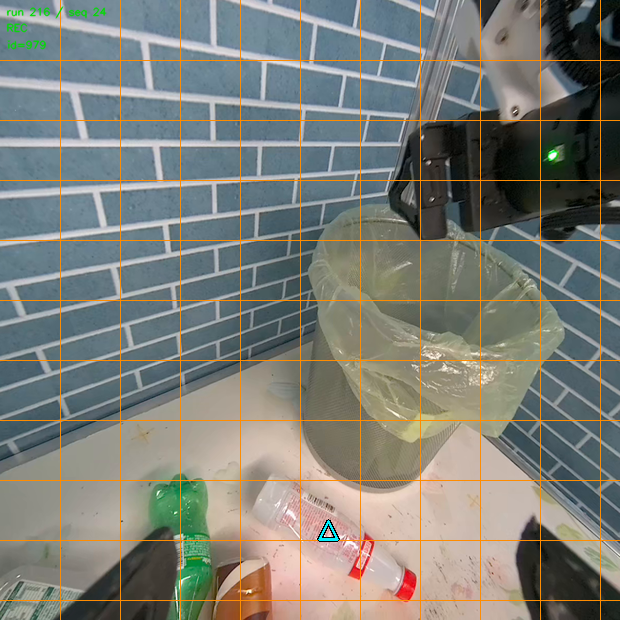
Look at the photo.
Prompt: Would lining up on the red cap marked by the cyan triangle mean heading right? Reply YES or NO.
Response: NO

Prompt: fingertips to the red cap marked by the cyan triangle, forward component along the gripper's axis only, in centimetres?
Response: 20.6cm

